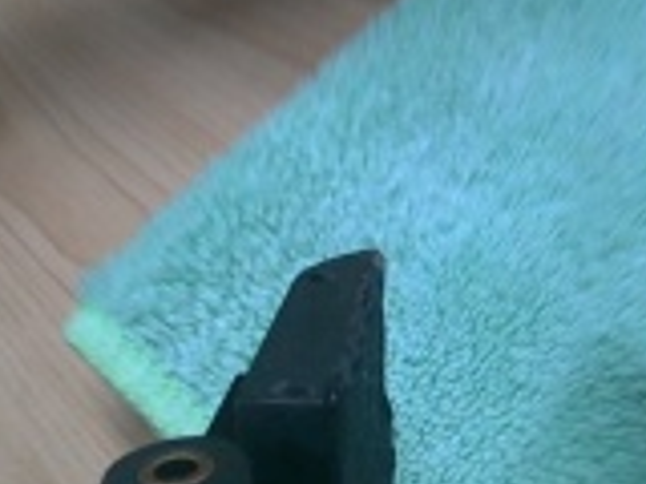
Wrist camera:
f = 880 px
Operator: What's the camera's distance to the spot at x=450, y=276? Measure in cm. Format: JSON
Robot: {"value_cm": 14.1}
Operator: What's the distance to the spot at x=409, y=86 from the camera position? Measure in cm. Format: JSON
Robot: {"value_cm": 17.6}
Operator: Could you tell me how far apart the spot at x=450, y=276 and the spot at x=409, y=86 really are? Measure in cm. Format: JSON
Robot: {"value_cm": 5.1}
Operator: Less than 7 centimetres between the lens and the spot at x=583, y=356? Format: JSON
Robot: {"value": false}
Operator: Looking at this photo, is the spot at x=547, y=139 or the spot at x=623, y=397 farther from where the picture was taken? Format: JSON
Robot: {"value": "spot at x=547, y=139"}
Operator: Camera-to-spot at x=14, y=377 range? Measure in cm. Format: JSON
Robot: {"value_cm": 18.4}
